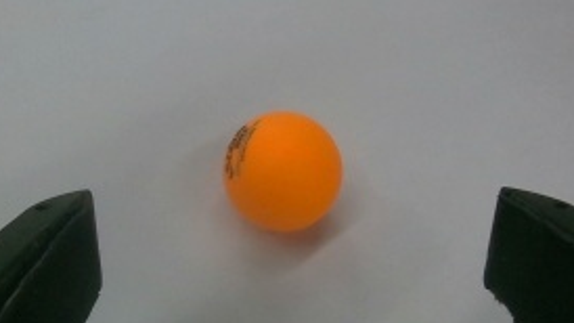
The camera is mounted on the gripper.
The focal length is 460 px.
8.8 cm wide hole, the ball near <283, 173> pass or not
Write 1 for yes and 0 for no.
1
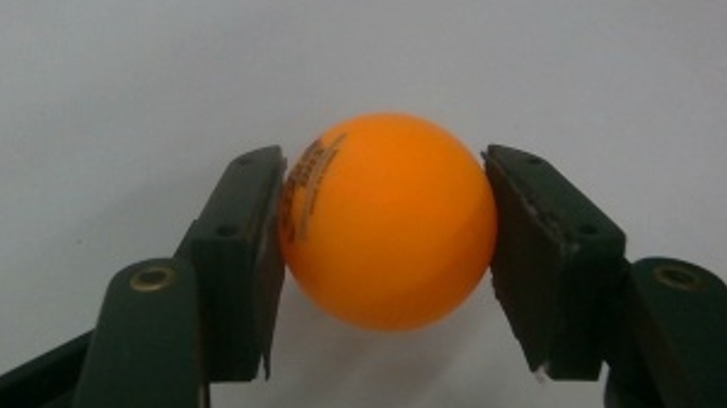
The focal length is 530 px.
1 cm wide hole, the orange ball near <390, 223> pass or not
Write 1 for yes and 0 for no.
0
